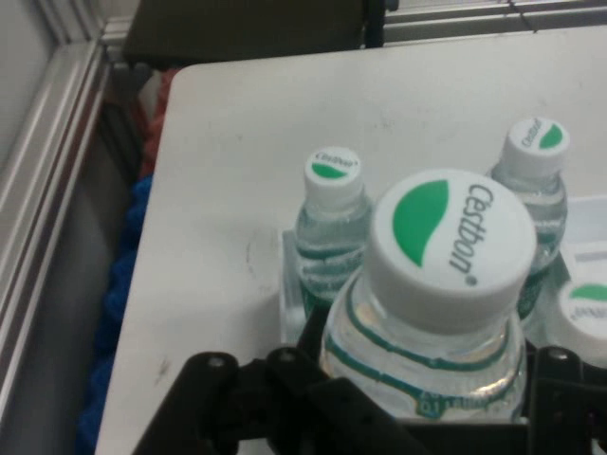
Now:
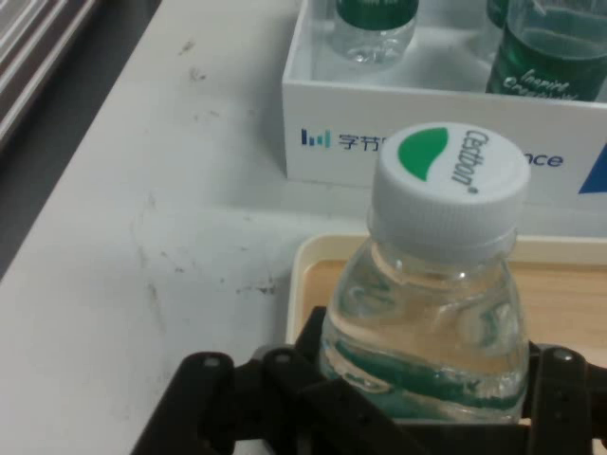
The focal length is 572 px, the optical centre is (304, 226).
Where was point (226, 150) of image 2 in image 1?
out of view
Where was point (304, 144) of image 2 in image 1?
out of view
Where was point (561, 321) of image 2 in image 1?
out of view
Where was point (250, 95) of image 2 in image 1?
hidden
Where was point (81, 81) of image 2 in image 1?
[44, 349]
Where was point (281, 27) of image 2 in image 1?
[251, 323]
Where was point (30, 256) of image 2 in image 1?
out of view
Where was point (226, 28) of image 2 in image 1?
[196, 338]
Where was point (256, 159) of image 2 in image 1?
out of view
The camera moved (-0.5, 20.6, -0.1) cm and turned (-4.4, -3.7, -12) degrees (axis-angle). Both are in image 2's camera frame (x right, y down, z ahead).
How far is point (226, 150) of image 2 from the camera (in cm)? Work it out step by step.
In image 1: out of view, so can't triangulate
Estimated depth: about 40.0 cm
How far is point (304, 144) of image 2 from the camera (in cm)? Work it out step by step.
In image 1: out of view, so can't triangulate
Estimated depth: about 35.5 cm
